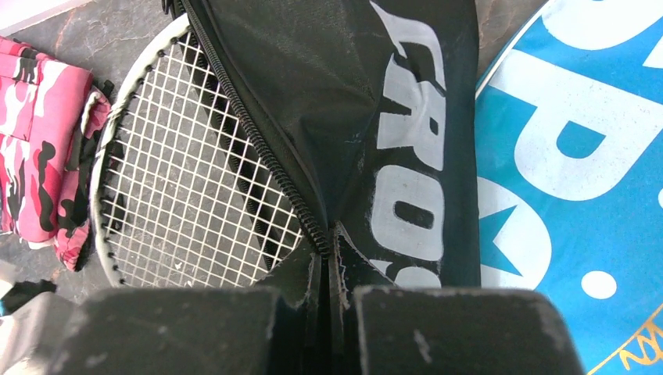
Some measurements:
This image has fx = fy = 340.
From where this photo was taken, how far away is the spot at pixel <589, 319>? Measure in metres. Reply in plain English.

The spot at pixel <589, 319> has a depth from the camera of 0.212 m.

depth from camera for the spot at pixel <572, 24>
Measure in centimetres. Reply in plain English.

The spot at pixel <572, 24> lies at roughly 21.2 cm from the camera.

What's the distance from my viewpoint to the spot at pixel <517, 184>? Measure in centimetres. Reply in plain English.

Along the camera's viewing axis, the spot at pixel <517, 184> is 23.2 cm out.

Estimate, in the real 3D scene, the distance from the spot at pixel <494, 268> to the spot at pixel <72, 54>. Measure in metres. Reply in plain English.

Measured in 3D, the distance from the spot at pixel <494, 268> to the spot at pixel <72, 54> is 0.576 m.

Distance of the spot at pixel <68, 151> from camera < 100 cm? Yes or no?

yes

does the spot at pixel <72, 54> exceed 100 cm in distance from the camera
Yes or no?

no

